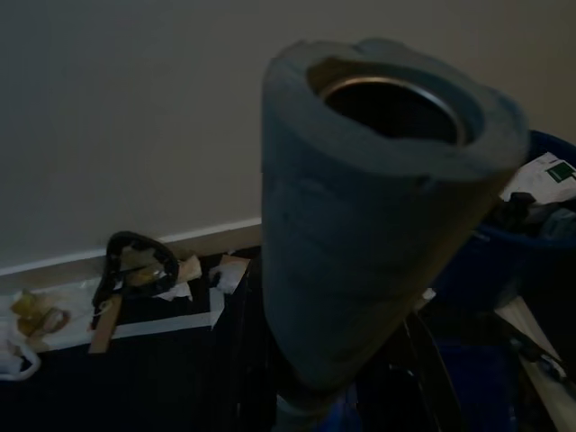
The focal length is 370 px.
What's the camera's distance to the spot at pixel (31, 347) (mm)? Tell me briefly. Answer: I'd say 720 mm.
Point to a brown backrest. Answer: This image doesn't seem to have a brown backrest in it.
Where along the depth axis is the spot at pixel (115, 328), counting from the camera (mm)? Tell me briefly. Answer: 737 mm from the camera.
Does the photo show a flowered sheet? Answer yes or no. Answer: no
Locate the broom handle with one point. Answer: (377, 234)
